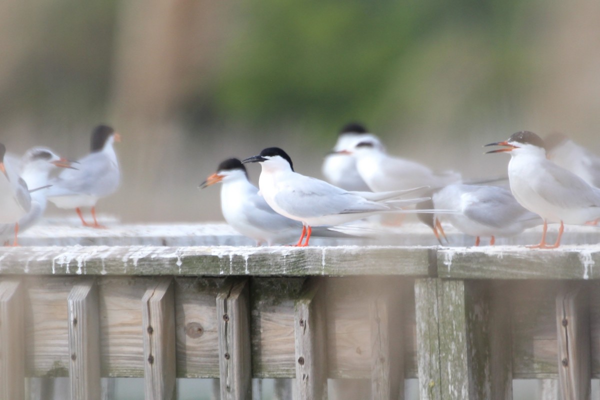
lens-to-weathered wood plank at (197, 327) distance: 1.48 m
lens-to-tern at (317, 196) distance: 1.75 m
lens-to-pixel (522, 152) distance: 1.52 m
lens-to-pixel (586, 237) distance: 2.01 m
